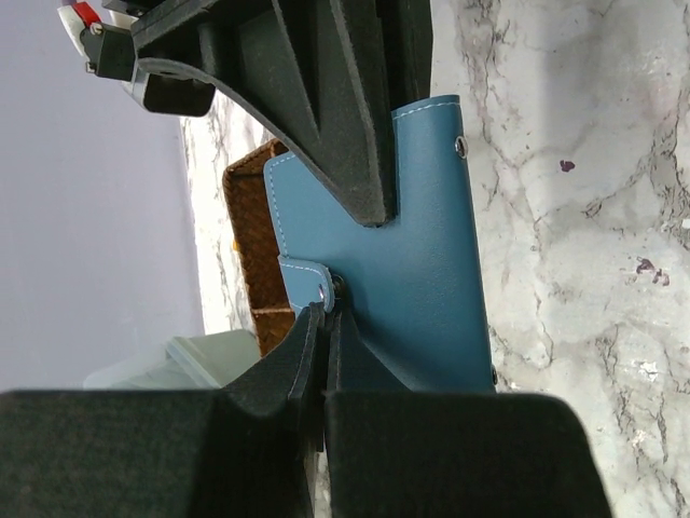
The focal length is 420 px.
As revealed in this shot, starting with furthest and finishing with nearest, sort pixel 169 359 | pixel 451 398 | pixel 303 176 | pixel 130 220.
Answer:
1. pixel 130 220
2. pixel 169 359
3. pixel 303 176
4. pixel 451 398

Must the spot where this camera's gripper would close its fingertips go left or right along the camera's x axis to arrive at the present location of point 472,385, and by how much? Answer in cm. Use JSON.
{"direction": "right", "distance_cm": 4.5}

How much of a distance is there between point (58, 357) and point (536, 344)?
23.85 inches

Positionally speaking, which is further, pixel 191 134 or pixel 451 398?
pixel 191 134

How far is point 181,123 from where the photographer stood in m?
0.66

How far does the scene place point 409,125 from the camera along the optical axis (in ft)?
0.41

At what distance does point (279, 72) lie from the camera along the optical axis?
142mm

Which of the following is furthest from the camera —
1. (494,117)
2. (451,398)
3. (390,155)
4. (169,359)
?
(169,359)

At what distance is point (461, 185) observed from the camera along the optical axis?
0.12 meters

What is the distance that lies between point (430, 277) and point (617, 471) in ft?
0.88

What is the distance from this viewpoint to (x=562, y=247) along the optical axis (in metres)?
0.29

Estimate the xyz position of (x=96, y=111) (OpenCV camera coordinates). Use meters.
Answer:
(-0.354, -0.214, 0.587)

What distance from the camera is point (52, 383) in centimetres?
57.3

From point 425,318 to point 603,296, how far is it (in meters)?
0.20

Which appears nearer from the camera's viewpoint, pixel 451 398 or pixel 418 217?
pixel 451 398

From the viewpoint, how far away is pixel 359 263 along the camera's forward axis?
0.14 meters

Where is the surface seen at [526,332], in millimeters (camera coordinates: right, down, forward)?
(135, 52, 319)

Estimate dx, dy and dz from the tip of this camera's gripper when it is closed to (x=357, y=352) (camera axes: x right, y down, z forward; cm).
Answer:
(0.9, 0.2, -4.8)

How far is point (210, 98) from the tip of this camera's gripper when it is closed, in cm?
15.6

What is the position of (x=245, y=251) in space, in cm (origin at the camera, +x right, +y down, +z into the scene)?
(-10.9, -1.3, 44.6)

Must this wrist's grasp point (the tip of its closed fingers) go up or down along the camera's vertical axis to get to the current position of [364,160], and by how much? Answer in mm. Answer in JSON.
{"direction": "up", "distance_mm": 50}

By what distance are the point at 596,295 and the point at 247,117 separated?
1.419ft

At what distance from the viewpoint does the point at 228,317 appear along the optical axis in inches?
25.74

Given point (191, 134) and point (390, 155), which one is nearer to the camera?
point (390, 155)

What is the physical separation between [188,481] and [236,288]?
23.88 inches

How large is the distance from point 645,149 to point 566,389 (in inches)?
6.67

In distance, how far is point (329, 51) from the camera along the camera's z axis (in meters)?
0.13
